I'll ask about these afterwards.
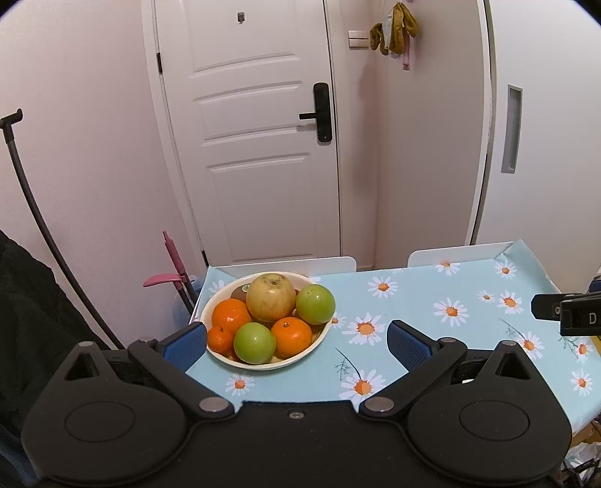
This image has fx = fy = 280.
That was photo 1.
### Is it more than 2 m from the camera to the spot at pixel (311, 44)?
No

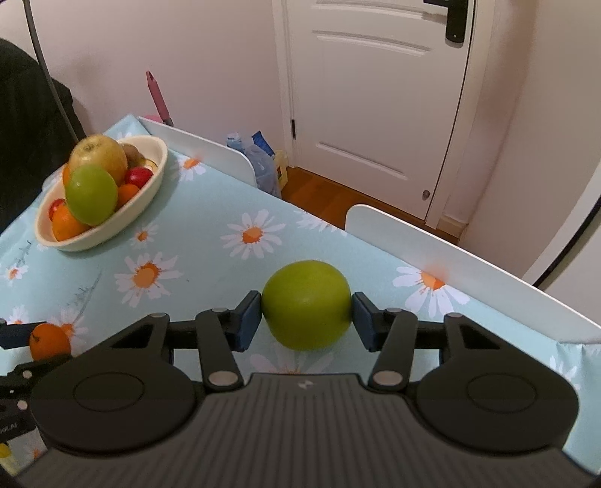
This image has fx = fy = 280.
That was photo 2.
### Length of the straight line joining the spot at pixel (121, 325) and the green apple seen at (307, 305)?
About 0.162 m

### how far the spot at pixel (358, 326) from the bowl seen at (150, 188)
About 0.234 m

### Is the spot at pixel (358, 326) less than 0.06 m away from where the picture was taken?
No

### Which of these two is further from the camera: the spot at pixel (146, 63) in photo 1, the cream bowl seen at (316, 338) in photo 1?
The spot at pixel (146, 63) in photo 1

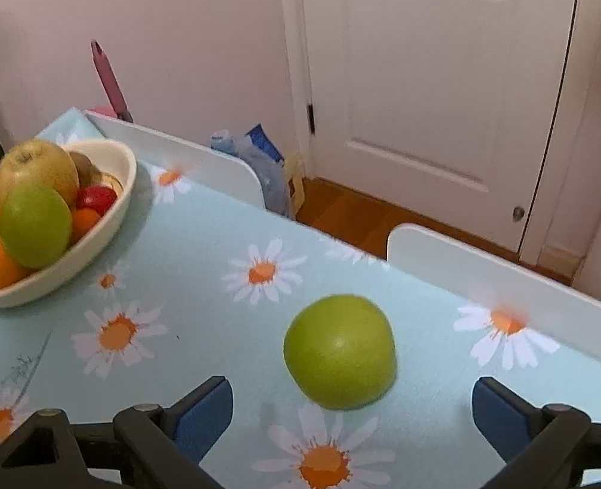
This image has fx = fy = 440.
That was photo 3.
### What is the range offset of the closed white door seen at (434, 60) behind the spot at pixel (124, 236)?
About 0.715 m

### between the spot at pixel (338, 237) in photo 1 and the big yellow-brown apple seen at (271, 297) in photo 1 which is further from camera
The spot at pixel (338, 237) in photo 1

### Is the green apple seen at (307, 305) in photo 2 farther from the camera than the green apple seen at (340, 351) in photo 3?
No

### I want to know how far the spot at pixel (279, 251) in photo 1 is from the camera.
About 1.525 m

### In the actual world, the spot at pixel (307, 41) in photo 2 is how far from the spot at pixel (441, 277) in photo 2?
About 1.155 m

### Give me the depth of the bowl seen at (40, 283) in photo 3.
About 0.264 m

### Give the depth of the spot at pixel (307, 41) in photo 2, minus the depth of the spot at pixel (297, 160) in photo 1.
-0.251 m

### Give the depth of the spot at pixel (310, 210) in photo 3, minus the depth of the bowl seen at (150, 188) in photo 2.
1.273 m

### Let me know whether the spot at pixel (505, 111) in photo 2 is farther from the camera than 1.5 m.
No

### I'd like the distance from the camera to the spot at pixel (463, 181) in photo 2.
About 0.990 m

